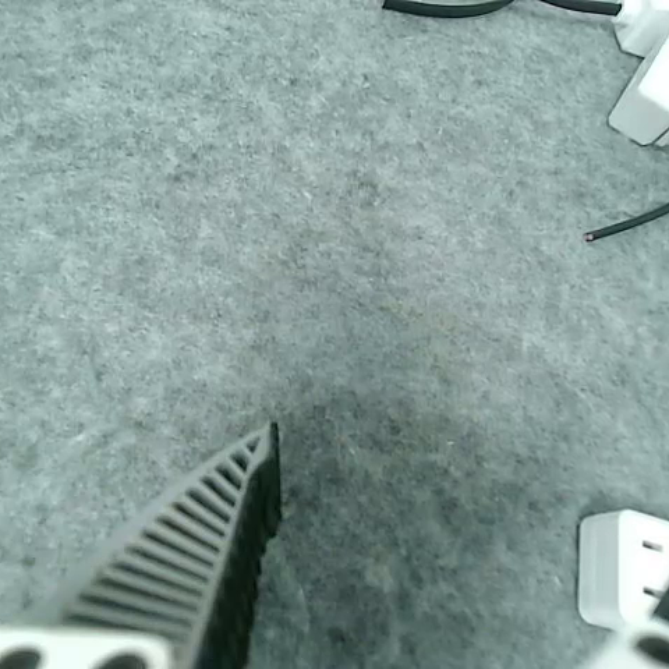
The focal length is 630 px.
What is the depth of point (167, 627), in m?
0.08
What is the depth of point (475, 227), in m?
0.22
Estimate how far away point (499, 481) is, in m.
0.18
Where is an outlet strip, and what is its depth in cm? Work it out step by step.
Pixel: (633, 565)
Edges: (607, 627), (640, 512)
Size in pixels = √((640 - 607)² + (627 - 512)²) = 120 px
True size ≈ 3.1 cm
Depth = focal length × true size / size in pixels = 630 × 3.1 / 120 = 16.3 cm
